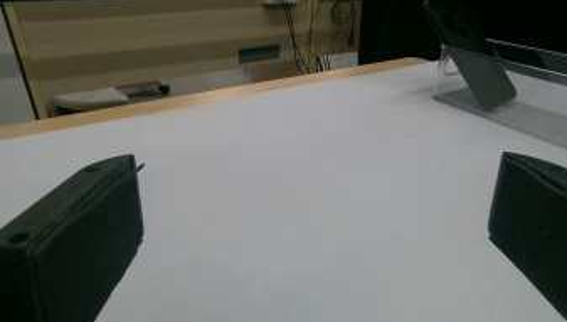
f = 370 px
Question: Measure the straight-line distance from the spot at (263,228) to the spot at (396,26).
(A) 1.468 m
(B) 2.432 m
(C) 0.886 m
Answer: (A)

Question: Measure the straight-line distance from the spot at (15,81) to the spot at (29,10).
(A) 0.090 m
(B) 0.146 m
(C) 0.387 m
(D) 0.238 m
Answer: (D)

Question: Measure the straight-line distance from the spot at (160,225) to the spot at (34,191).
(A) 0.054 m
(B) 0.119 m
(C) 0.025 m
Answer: (B)

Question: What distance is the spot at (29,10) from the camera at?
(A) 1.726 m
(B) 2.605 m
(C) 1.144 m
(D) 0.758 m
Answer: (C)

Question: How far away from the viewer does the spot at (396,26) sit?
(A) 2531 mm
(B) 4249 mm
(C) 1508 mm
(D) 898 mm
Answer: (C)

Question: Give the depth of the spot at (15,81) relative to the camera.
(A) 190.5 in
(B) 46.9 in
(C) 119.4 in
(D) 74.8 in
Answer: (B)

